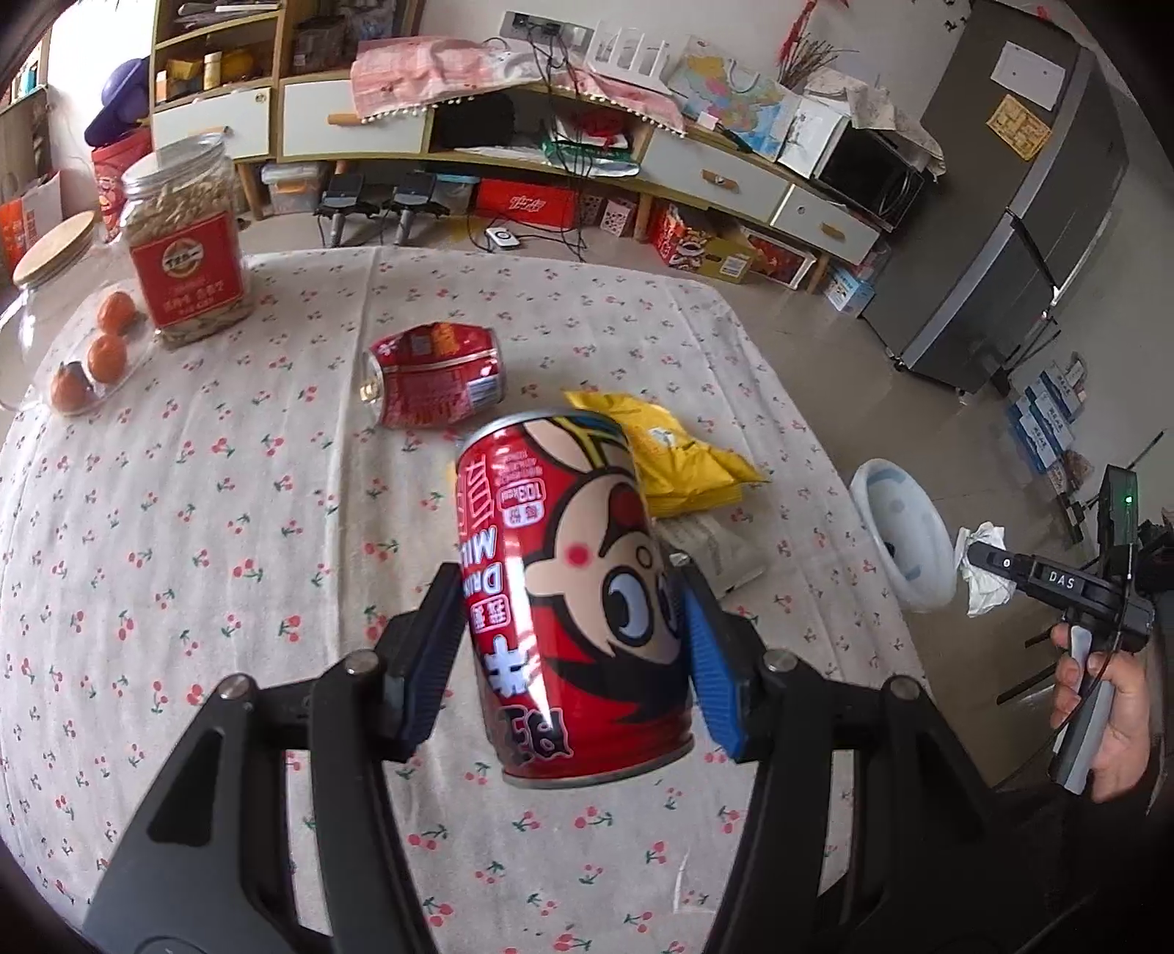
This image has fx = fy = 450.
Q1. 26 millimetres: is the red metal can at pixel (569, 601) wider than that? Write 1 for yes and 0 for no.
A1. 1

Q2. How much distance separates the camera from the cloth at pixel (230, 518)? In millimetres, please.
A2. Roughly 199 millimetres from the viewpoint.

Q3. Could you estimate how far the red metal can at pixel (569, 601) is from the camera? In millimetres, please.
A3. It's roughly 88 millimetres from the lens.

